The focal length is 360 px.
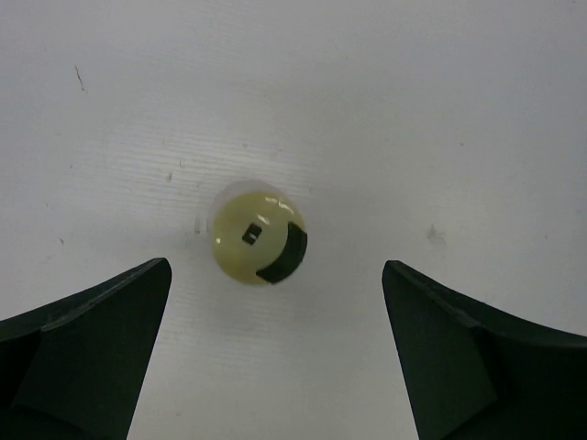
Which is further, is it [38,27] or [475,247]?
[475,247]

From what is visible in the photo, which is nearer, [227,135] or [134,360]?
[134,360]

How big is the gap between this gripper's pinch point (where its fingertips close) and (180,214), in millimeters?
141

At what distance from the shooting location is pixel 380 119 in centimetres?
28.3

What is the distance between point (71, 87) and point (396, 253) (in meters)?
0.272

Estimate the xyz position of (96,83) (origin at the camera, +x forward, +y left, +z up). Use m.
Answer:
(0.251, 0.136, 0.101)

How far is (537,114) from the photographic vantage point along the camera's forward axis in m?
0.304

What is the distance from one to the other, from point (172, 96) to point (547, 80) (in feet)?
1.016

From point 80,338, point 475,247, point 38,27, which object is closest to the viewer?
point 80,338

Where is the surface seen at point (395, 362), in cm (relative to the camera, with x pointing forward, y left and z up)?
(30.2, -9.0, -11.6)

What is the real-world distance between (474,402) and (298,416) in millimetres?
248

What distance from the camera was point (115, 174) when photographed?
257 mm

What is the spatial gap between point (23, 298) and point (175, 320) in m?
0.108

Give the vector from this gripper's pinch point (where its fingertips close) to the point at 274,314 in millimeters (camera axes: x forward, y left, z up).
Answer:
(133, 6, -53)

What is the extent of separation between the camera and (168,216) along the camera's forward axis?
0.265m

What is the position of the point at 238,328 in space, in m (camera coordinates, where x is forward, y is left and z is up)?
(0.279, 0.040, -0.080)

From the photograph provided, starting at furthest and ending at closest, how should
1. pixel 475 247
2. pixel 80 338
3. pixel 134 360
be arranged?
pixel 475 247 → pixel 134 360 → pixel 80 338

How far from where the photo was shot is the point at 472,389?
7.8cm

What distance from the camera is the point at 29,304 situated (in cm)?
25.5

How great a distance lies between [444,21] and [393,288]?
0.255m

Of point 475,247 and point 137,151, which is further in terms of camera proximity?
point 475,247

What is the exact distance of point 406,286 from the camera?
0.395 ft

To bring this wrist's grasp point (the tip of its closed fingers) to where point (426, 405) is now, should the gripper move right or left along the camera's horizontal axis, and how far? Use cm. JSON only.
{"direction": "right", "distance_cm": 4.5}

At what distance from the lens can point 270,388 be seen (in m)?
0.287

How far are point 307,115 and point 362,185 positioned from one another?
0.229 feet

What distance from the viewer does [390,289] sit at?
0.461ft

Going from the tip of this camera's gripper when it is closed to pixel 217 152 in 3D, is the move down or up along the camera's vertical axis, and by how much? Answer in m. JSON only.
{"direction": "up", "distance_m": 0.072}
